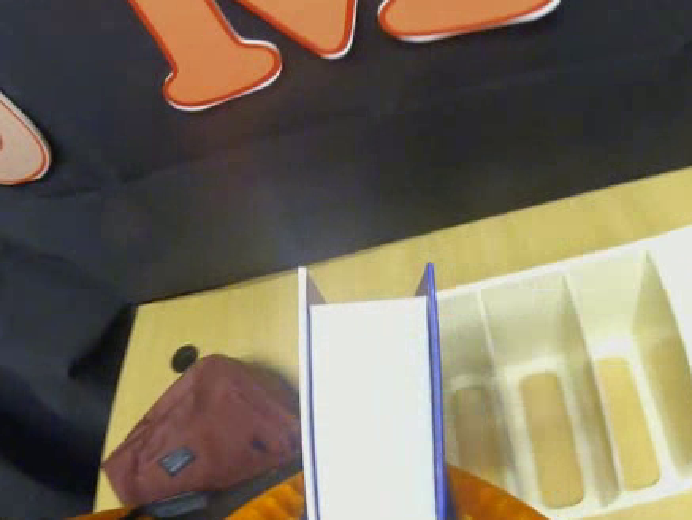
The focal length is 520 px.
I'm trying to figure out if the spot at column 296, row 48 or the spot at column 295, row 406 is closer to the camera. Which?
The spot at column 296, row 48 is closer.
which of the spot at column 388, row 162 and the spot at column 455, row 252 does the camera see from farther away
The spot at column 455, row 252, by depth.
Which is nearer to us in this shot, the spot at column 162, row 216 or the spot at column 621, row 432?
That's the spot at column 621, row 432.
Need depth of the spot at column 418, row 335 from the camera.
Approximately 14 centimeters.
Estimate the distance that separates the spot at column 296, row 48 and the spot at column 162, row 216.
Estimated: 31 centimeters.
